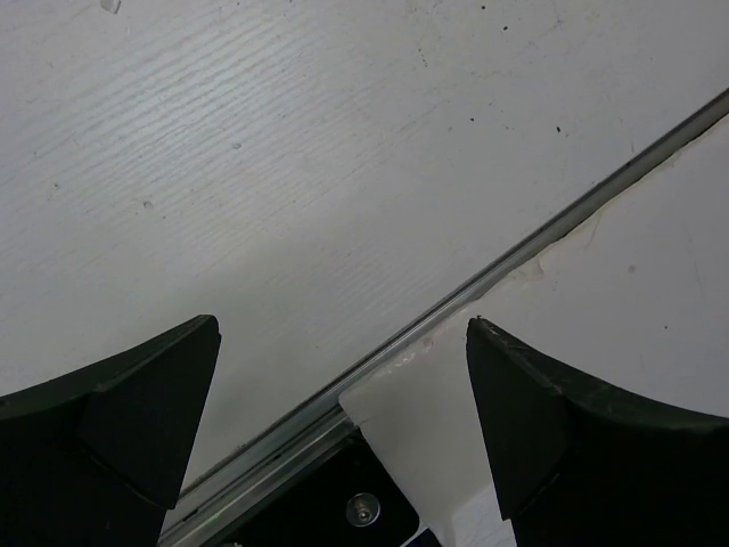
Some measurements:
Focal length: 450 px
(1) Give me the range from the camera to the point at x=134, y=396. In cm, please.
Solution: Around 9.7 cm.
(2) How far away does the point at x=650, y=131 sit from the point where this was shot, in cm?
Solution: Around 27.5 cm.
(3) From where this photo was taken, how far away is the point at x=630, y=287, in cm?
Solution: Around 27.6 cm.
